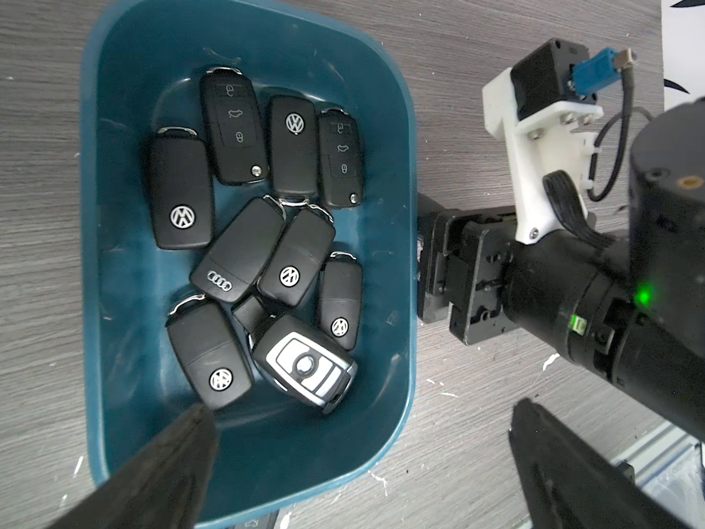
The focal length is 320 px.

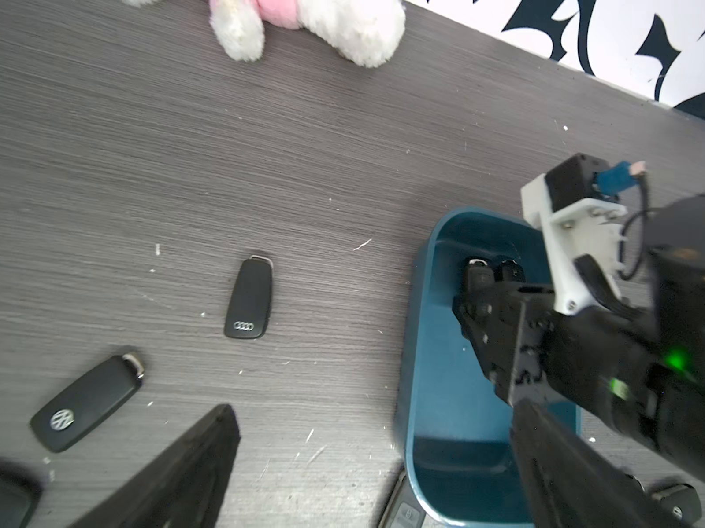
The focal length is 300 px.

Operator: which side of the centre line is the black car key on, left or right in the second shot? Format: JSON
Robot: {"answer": "left"}
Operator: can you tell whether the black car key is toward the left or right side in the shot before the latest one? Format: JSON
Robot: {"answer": "left"}
